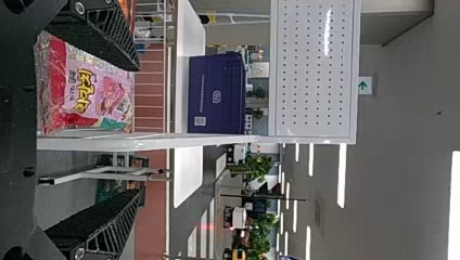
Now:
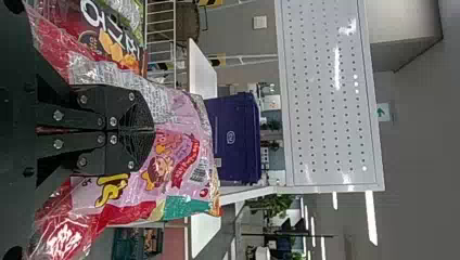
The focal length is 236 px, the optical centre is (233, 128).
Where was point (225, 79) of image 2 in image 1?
[213, 39]
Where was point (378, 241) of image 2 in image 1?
[344, 203]
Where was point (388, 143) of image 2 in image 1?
[366, 116]
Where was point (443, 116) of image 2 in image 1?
[419, 92]
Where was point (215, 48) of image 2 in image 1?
[205, 3]
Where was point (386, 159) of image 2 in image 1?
[362, 131]
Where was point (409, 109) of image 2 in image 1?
[390, 84]
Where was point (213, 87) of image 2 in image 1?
[201, 45]
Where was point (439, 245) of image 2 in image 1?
[395, 207]
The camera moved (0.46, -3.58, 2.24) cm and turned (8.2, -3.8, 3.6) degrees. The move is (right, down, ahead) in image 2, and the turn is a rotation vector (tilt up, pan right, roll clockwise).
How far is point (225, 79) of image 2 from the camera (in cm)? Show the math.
Same point in image 1: (213, 39)
Lens distortion: small
Without the rotation = (213, 39) rotated by (-8.2, 3.8, -3.6) degrees = (225, 77)
Shift in y = 77 − 79 = -2 px, too small to triangulate
Estimated depth ≈ 283.0 cm
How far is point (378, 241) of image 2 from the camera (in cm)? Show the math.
Same point in image 1: (344, 203)
Lens distortion: small
Without the rotation = (344, 203) rotated by (-8.2, 3.8, -3.6) degrees = (377, 237)
Shift in y = 237 − 241 = -4 px, too small to triangulate
Estimated depth ≈ 336.8 cm
